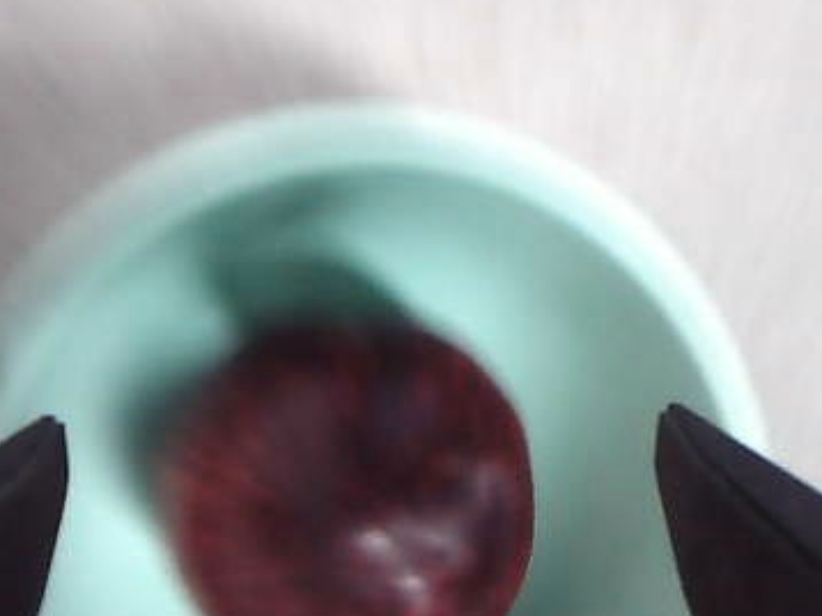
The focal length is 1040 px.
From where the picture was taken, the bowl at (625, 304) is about 7 inches away.
